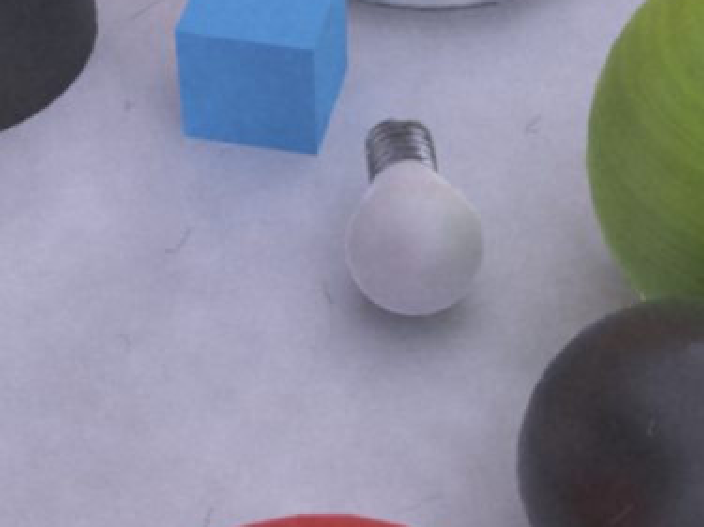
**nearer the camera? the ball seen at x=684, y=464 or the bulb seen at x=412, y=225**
ball

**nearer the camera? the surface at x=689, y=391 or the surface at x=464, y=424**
surface at x=689, y=391

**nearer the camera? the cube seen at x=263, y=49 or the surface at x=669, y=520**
surface at x=669, y=520

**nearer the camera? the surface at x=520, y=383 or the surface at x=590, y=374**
surface at x=590, y=374

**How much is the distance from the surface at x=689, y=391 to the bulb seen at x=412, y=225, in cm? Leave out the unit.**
8.8

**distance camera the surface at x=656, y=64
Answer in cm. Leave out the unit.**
43.5

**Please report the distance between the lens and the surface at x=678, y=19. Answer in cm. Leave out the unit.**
43.6

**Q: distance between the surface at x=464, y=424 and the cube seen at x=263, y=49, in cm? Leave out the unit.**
9.0

